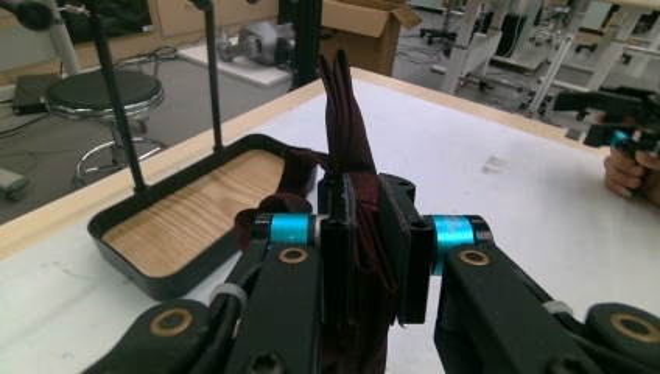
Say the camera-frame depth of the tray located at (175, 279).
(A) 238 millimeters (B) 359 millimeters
A
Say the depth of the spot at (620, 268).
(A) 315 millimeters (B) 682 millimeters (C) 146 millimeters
A
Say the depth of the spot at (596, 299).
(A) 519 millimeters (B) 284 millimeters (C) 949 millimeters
B
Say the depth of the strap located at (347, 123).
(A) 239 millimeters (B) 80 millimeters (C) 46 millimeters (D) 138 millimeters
D
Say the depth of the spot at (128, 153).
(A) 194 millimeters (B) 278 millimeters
B
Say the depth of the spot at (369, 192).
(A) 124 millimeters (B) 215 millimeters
A
